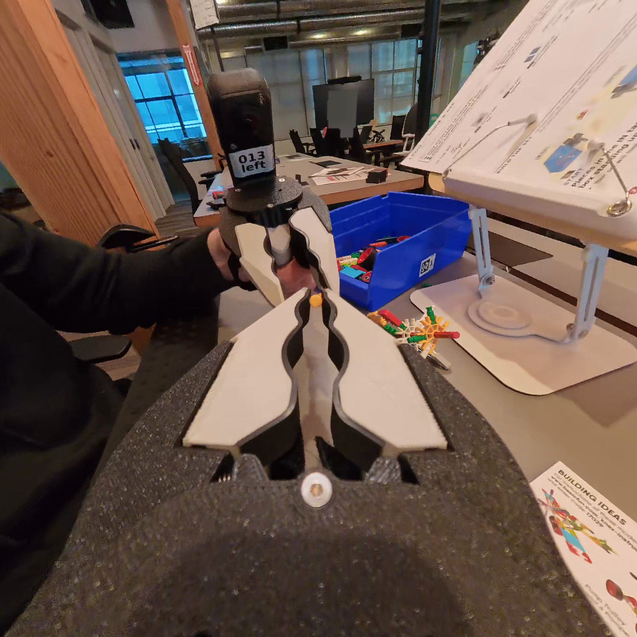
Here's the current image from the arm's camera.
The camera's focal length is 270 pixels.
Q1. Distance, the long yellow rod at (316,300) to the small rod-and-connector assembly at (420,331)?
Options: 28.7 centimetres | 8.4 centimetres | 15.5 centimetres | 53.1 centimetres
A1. 15.5 centimetres

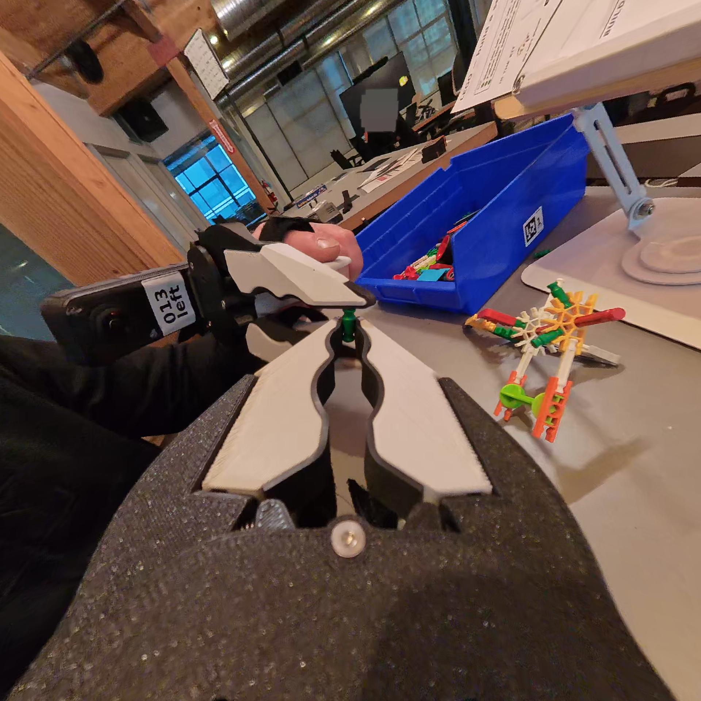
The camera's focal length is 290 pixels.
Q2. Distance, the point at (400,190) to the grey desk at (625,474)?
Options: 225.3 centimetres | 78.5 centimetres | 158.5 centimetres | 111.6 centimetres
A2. 78.5 centimetres

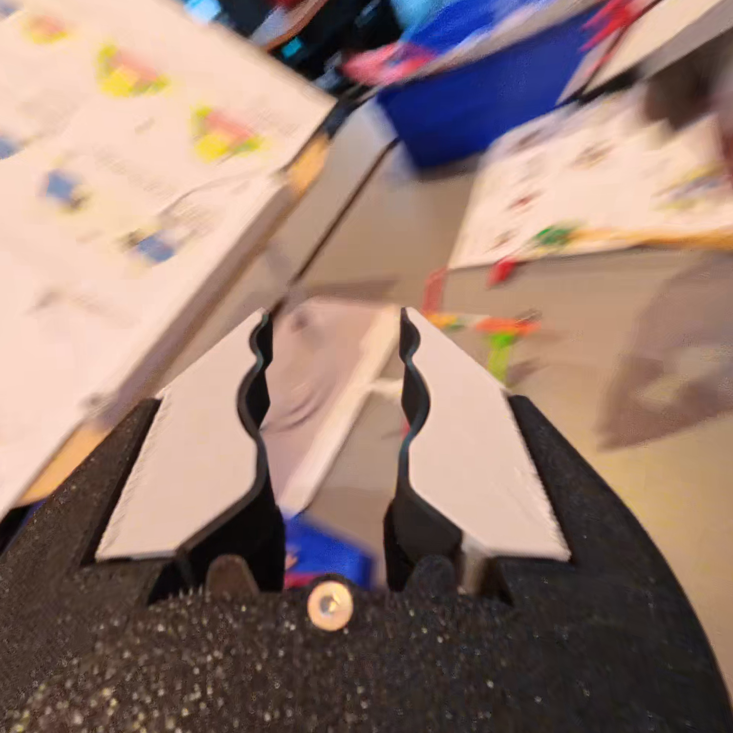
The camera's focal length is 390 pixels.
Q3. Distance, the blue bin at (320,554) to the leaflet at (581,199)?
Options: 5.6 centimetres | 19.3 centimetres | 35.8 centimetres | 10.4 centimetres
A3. 35.8 centimetres

